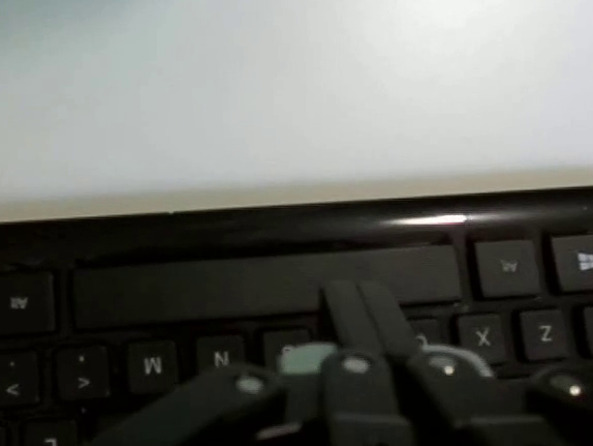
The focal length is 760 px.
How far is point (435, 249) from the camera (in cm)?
22.3
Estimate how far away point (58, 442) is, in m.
0.206
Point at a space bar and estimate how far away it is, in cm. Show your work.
Position in the image: (263, 286)
Edge pixels: (74, 300), (458, 271)
Size in the image = √((458 − 74)² + (300 − 271)²) = 385 px
Physical size ≈ 11.2 cm
Depth = focal length × physical size / size in the image = 760 × 11.2 / 385 = 22.1 cm
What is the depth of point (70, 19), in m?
0.242
